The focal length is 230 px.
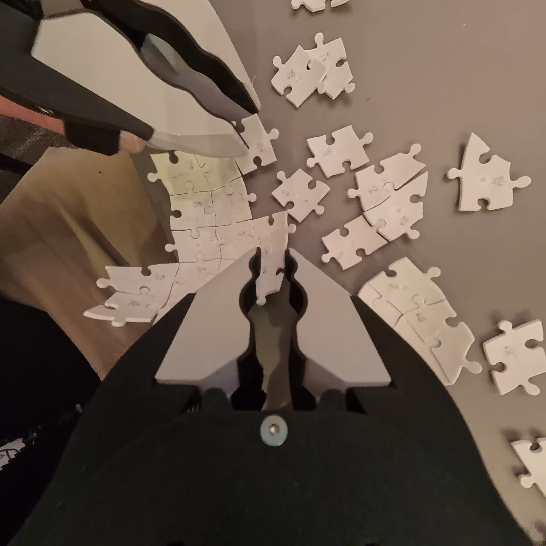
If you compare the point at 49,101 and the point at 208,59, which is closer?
the point at 49,101

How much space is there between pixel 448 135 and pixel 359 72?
66mm

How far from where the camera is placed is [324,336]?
0.077 meters

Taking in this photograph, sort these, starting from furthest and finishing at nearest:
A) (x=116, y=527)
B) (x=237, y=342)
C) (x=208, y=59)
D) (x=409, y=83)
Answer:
(x=409, y=83) → (x=208, y=59) → (x=237, y=342) → (x=116, y=527)

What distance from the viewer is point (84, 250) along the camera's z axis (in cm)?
20.7

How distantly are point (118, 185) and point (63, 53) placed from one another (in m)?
0.131

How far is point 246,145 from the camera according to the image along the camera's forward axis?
0.142 metres

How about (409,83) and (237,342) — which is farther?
(409,83)

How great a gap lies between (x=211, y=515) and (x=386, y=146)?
17.4 cm

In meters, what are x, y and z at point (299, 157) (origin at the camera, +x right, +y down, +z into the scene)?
(0.018, -0.077, 0.153)

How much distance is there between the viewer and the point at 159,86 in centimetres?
10.3

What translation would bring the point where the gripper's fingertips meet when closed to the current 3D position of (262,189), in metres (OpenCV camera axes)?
(-0.008, -0.043, 0.007)

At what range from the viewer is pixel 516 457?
12.4 cm

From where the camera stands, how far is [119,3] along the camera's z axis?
96 mm

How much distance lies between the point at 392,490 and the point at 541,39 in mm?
214

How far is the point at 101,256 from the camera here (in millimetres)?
207

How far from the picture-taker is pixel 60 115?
0.090 meters

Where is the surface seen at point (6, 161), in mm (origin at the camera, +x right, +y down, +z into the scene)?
(-533, -223, 458)

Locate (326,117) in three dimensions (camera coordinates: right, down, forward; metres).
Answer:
(0.034, -0.100, 0.148)

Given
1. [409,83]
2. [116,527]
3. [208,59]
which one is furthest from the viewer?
[409,83]

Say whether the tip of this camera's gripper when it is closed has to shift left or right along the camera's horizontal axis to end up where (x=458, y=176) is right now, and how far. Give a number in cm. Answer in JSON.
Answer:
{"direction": "right", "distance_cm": 10.3}

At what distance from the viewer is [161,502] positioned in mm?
40

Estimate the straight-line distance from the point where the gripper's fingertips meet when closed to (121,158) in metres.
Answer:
0.162

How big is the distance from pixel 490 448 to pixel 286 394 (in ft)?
0.381

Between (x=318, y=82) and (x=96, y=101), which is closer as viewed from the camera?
(x=96, y=101)

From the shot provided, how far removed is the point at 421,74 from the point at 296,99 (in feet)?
0.240

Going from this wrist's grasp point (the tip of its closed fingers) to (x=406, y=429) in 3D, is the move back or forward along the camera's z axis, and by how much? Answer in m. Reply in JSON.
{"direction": "back", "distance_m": 0.099}
